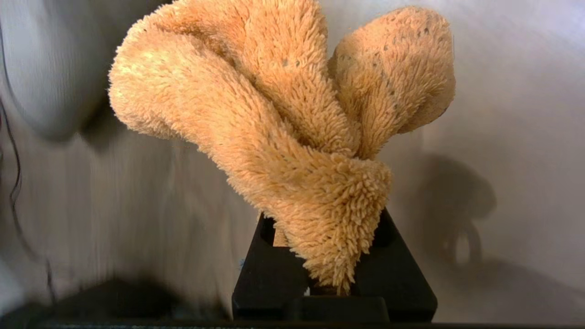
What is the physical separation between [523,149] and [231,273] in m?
0.37

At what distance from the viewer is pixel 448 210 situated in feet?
0.81

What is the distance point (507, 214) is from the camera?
0.22 m

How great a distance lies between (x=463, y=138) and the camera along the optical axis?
22.8cm

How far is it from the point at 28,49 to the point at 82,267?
54.3 cm

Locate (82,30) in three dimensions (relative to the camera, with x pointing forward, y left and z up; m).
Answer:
(0.339, 0.245, 0.157)

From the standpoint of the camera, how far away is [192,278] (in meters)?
0.47

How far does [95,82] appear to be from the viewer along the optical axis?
15.27 inches

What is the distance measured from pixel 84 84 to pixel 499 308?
51.5 centimetres

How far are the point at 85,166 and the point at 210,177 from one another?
1.157 ft

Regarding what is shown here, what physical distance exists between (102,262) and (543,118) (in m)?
0.76

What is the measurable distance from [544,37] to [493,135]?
0.224 feet

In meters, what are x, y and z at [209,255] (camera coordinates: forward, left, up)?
(0.436, 0.125, -0.133)

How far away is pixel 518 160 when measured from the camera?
21.0 centimetres

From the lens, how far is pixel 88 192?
0.60 m

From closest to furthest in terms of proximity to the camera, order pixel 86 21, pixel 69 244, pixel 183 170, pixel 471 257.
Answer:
1. pixel 471 257
2. pixel 86 21
3. pixel 183 170
4. pixel 69 244

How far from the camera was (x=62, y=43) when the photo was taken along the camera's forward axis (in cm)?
34.3

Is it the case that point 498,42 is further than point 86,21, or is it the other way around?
point 86,21

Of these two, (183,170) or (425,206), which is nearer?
(425,206)

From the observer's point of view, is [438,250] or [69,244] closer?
[438,250]

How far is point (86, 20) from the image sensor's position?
33.4cm

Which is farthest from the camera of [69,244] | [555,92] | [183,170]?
[69,244]

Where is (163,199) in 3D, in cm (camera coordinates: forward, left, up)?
(46.7, 20.6, -5.4)
